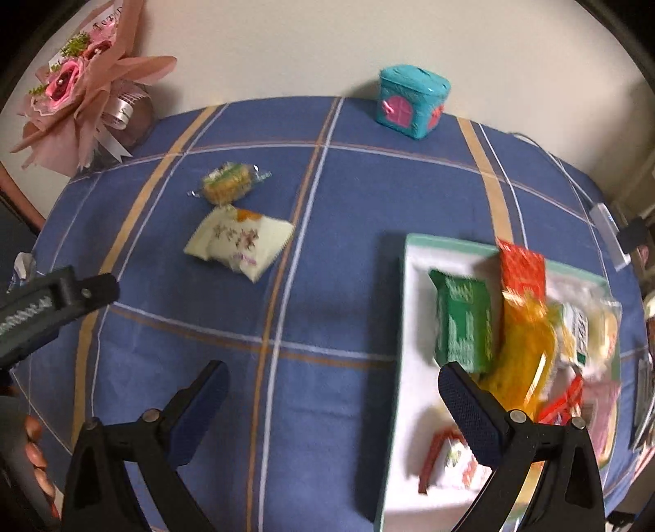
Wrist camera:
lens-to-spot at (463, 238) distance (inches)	8.5
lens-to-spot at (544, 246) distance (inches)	8.4
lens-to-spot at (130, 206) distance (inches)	9.6
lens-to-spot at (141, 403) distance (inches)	6.2
